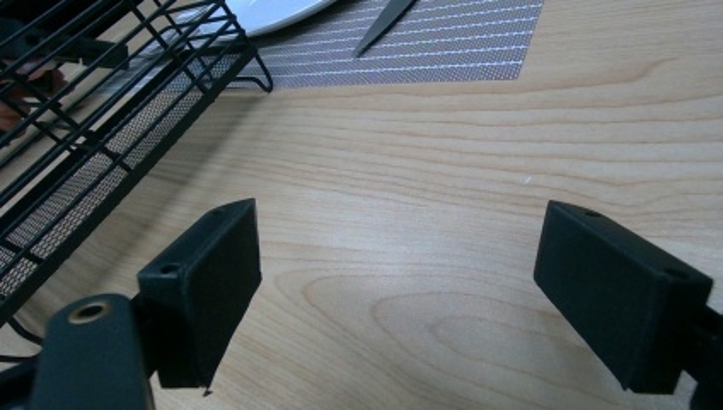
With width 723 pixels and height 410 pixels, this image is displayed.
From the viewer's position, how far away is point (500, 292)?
0.380ft

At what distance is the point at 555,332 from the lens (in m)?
0.104

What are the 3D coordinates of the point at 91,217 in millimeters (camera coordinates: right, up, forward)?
(-127, -6, 173)

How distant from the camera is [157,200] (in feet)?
0.729

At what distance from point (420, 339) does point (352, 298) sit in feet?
0.096

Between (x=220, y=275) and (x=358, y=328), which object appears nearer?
(x=220, y=275)

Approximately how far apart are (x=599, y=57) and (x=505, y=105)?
1.78 inches

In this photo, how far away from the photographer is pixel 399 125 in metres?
0.182

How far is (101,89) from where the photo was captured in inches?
16.03

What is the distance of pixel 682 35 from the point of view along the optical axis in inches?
5.97

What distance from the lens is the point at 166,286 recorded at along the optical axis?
0.208 feet

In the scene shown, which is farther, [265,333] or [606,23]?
[606,23]

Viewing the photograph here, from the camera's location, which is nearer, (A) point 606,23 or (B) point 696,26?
(B) point 696,26

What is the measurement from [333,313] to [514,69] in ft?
0.458

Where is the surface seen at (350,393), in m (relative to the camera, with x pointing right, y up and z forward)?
(-0.003, -0.058, 0.114)

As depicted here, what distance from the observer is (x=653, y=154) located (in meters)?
0.125

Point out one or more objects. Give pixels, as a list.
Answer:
- wire rack [94, 128]

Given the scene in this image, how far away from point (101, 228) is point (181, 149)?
68mm
